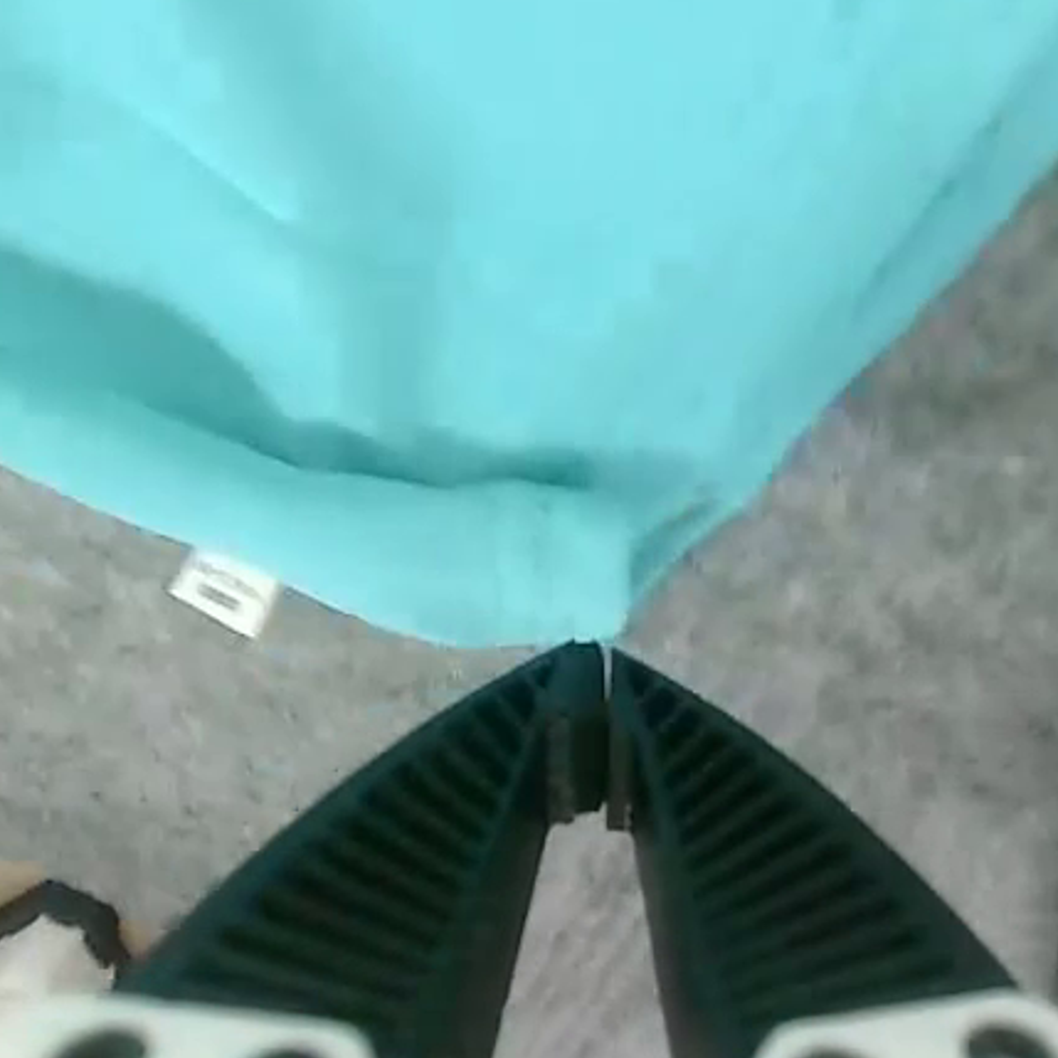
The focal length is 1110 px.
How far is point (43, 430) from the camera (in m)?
0.163
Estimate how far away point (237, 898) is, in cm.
8.8
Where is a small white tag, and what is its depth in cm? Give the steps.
Location: (225, 593)
Edges: (180, 568), (270, 613)
Size in pixels = sqrt((270 - 180)^2 + (613 - 568)^2) = 101 px
Physical size: about 1.7 cm
Depth = focal length * physical size / size in pixels = 1110 * 1.7 / 101 = 18.7 cm
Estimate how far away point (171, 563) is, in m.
0.186
